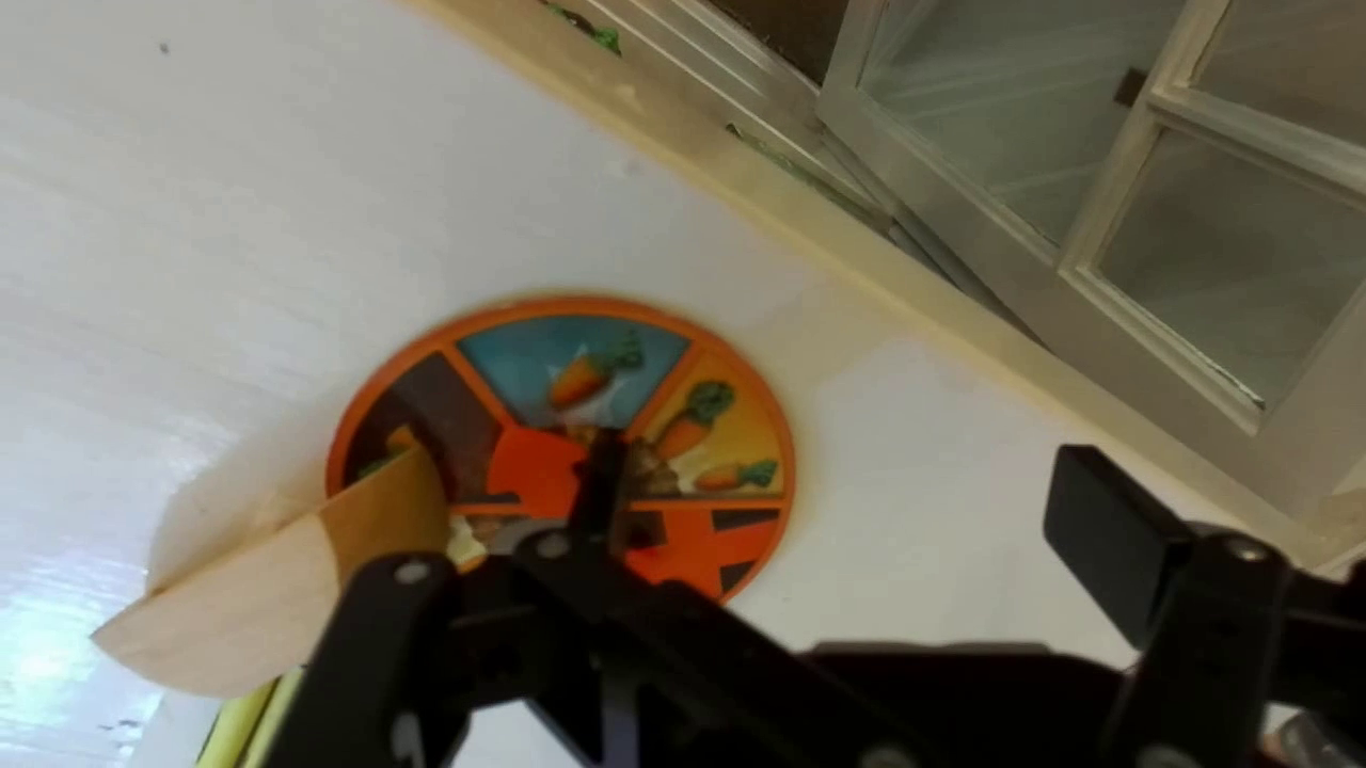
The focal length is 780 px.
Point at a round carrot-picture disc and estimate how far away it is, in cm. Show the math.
Position in the image: (571, 369)
Edge pixels: (358, 392), (793, 473)
Apparent span = √((793 − 358)² + (473 − 392)²) = 442 px
True span ≈ 9.1 cm
Depth = focal length × true span / apparent span = 780 × 9.1 / 442 = 16.1 cm
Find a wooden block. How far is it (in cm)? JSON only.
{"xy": [220, 630], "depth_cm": 14.3}
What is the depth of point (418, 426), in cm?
15.2
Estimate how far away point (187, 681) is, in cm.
14.7
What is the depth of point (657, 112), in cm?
14.5
